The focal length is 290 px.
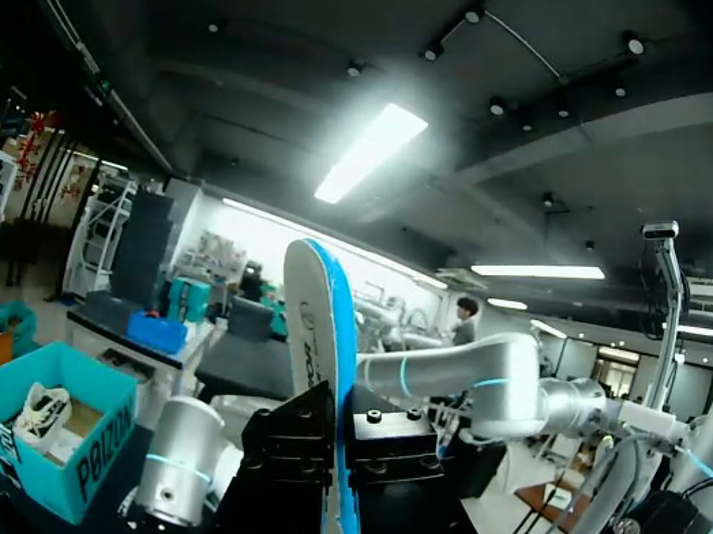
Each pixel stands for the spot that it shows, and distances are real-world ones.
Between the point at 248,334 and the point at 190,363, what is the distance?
0.85 m

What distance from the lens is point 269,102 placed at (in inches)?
100.63

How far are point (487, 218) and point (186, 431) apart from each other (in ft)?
12.21

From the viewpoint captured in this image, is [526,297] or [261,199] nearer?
[261,199]

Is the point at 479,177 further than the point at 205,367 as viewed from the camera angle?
Yes

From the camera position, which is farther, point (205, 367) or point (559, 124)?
point (559, 124)

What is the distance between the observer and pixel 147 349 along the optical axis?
1110 millimetres

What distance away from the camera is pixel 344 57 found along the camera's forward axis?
6.048 feet

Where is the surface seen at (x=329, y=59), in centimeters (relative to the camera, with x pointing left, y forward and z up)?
(18.9, 189.4, 169.8)

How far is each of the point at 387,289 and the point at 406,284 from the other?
38.1 centimetres

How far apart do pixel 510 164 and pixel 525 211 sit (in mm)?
1188

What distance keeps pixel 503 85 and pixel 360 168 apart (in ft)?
4.61

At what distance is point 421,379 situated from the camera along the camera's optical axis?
0.52 metres

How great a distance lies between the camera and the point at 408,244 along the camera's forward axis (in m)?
4.81

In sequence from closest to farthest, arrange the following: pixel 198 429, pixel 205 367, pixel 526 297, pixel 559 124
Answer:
pixel 198 429 → pixel 205 367 → pixel 559 124 → pixel 526 297

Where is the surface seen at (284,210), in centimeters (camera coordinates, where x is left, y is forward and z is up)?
(110.8, 431.6, 88.5)

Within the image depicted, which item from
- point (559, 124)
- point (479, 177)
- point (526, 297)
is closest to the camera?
point (559, 124)

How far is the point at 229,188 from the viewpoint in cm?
410.6

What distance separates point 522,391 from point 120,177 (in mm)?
4362

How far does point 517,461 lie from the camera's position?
2572 mm

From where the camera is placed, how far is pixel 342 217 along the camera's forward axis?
4.55 m

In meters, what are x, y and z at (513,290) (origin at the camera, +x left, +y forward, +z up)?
(-2.959, 4.852, -0.410)

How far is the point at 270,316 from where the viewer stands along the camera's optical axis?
7.497 feet
